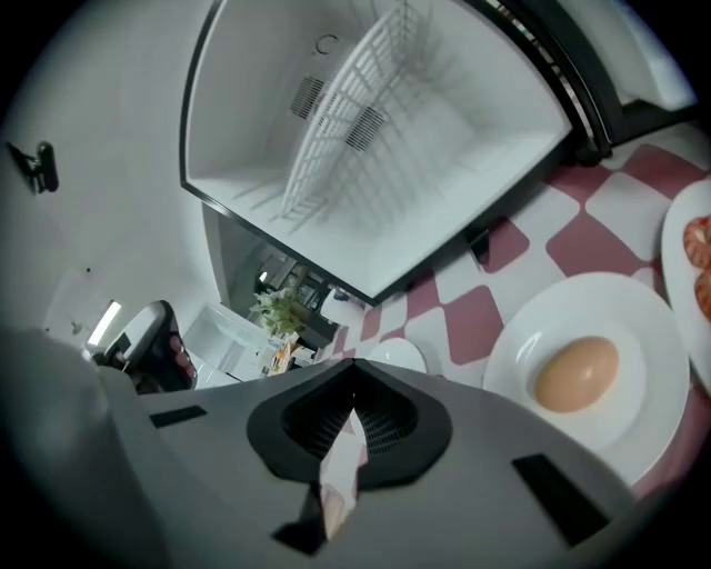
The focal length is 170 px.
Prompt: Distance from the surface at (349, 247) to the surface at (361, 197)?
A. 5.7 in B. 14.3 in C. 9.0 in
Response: A

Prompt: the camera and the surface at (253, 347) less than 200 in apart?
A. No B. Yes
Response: B

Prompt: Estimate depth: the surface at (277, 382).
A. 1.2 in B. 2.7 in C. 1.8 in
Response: B

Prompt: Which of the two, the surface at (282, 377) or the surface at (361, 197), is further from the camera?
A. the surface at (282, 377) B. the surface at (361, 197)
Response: B

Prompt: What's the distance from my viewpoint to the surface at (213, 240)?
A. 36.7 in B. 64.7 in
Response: B

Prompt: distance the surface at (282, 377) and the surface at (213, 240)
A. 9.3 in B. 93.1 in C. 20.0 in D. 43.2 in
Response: B

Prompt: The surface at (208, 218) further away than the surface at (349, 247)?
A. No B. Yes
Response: B

